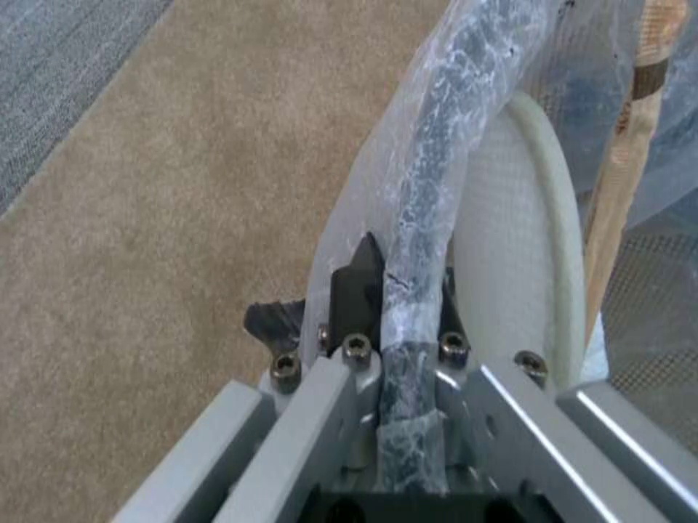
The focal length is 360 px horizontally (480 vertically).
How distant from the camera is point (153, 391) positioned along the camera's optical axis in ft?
1.12

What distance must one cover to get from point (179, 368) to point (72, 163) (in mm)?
258

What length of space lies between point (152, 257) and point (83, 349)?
9.5 centimetres

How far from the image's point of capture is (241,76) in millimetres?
548

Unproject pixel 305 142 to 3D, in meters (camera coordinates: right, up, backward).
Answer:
(-0.061, 0.132, -0.511)

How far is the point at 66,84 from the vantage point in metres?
0.49

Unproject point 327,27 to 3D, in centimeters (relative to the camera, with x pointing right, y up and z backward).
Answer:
(-3.8, 32.1, -64.2)

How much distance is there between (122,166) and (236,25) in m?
0.28

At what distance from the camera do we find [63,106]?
18.63 inches

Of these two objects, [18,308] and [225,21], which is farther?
[225,21]

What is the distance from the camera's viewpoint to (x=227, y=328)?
0.38 meters

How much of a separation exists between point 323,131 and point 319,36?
0.19 metres

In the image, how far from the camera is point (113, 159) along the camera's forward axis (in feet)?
1.46

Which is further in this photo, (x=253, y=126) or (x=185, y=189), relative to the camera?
(x=253, y=126)

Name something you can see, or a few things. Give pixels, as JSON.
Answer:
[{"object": "wooden stick", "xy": [626, 146]}]

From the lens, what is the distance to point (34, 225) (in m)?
0.39

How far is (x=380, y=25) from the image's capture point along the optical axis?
2.204 ft
